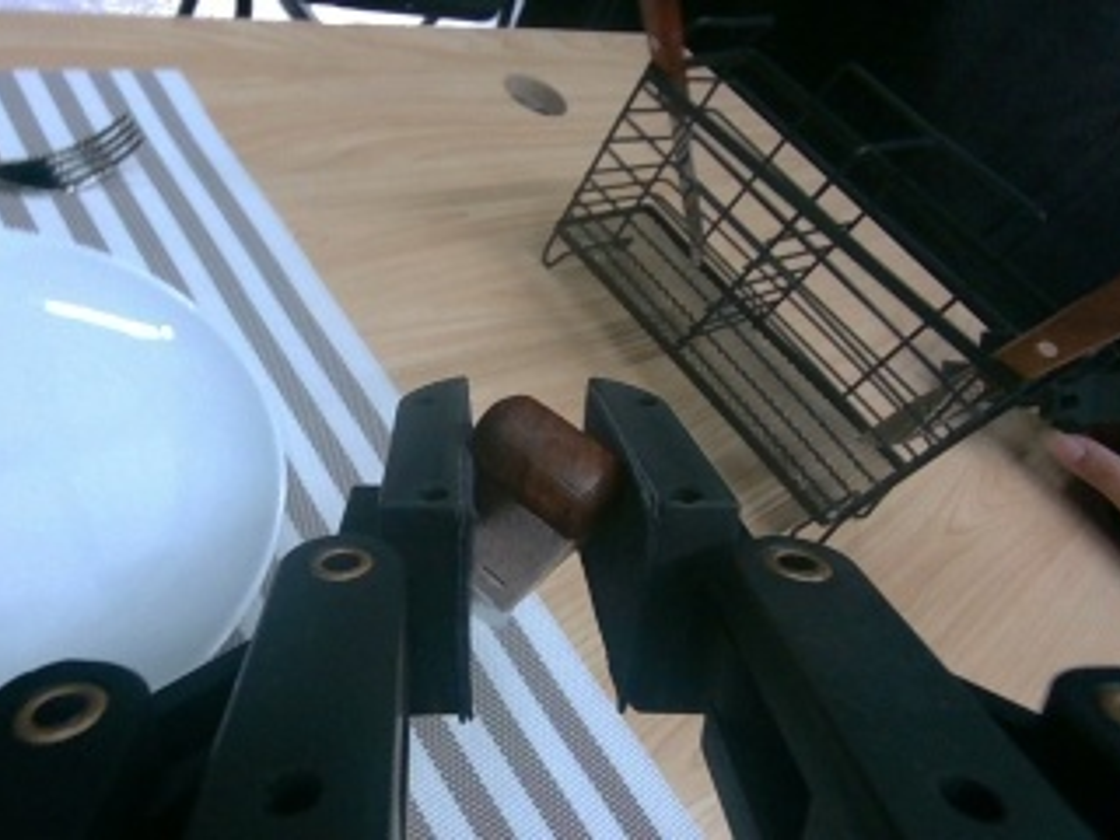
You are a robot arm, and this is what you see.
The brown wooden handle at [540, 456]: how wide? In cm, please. 1.1 cm
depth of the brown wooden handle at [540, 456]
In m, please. 0.093 m
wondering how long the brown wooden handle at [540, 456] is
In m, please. 0.018 m
